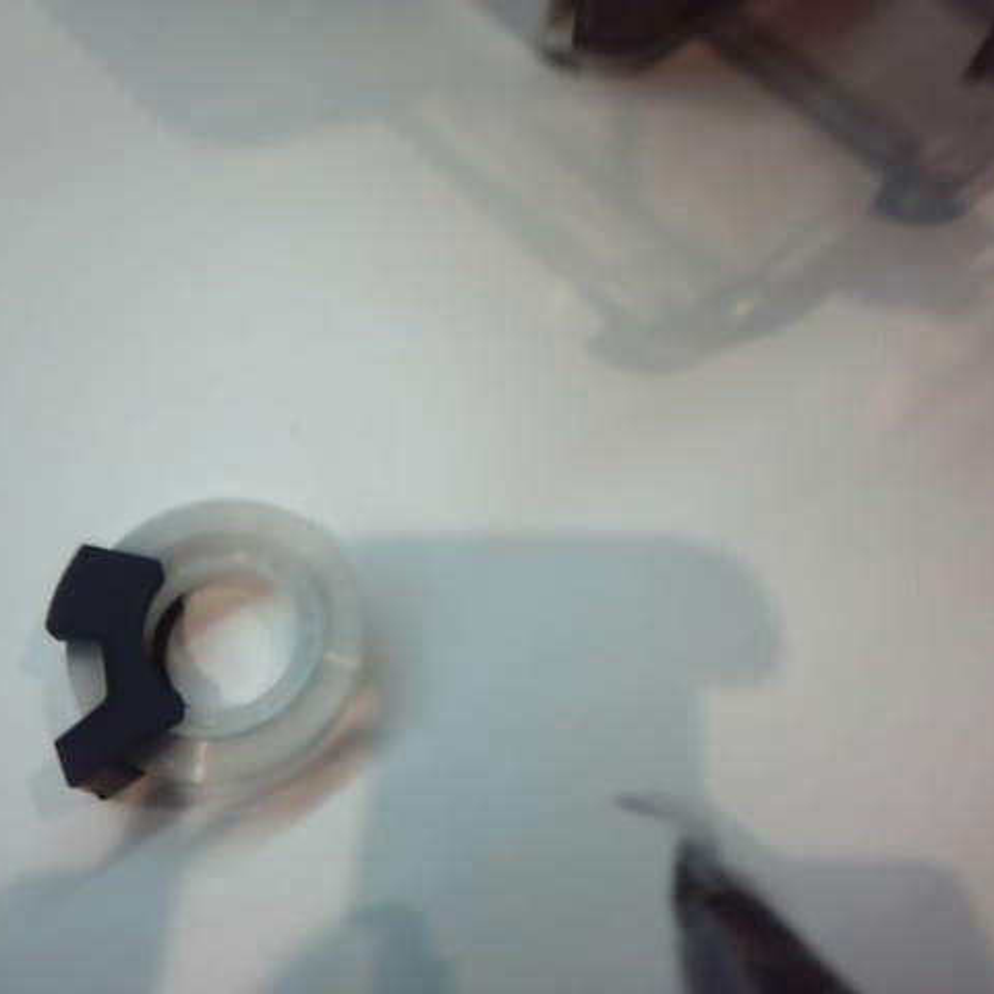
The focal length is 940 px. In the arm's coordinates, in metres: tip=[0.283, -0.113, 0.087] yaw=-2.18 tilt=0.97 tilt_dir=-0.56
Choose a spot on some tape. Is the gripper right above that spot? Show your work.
Tape: pixel (214, 667)
Where the gripper would land: (373, 910)
Gap right in the image ≈ -0.030 m
Gap up in the image ≈ 0.039 m
Image right, in the arm's axes = (cos(yaw), sin(yaw)) = (cos(-2.18), sin(-2.18)) = (-0.572, -0.820)
Image up, in the arm's axes = (-sin(yaw), cos(yaw)) = (0.820, -0.572)
Move = gap right × image right + gap up × image up = -0.030 × (-0.572, -0.820) + 0.039 × (0.820, -0.572) = (0.049, 0.002) m
Goal = tip + move = (0.283, -0.113) + (0.049, 0.002) = (0.332, -0.111) m
Length of the move = √(0.049² + 0.002²) = 0.049 m
Lined up (within 0.02 m)? 0.049 ≥ 0.02, so no
